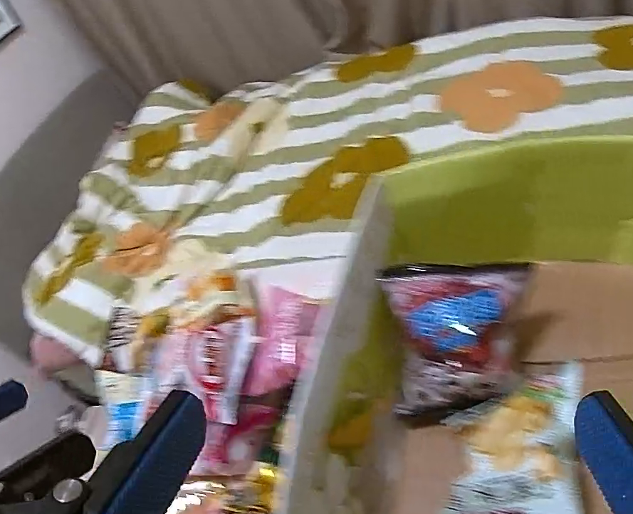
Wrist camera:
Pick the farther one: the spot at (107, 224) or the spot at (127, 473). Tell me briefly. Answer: It's the spot at (107, 224).
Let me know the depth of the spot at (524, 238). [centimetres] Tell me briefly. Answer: I'd estimate 35.8 cm.
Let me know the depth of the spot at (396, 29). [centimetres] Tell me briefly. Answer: The depth is 129.1 cm.
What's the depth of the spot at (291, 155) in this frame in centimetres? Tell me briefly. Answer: It's roughly 108.5 cm from the lens.
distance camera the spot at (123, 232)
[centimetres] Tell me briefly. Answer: 112.4 cm.
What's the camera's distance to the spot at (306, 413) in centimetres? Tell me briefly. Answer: The camera is 25.2 cm from the spot at (306, 413).
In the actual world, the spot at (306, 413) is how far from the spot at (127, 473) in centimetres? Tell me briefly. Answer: About 18.5 cm.
